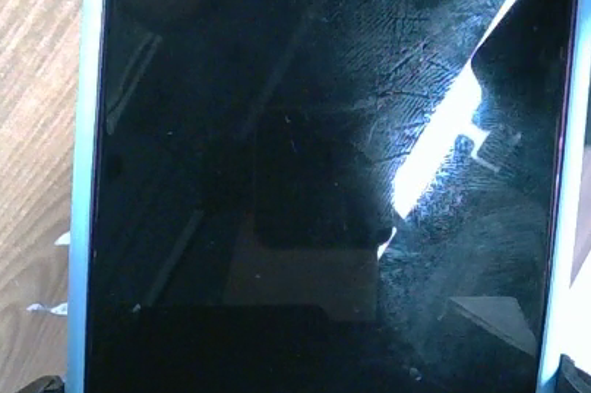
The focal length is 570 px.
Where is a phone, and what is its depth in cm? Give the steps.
Pixel: (335, 62)
Endpoints: (74, 197), (574, 212)
Span in the image = √((574 − 74)² + (212 − 197)²) = 500 px
True span ≈ 7.4 cm
Depth = focal length × true span / span in the image = 570 × 7.4 / 500 = 8.4 cm
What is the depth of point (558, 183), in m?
0.08
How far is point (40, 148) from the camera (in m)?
0.22
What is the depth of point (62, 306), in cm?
24.0
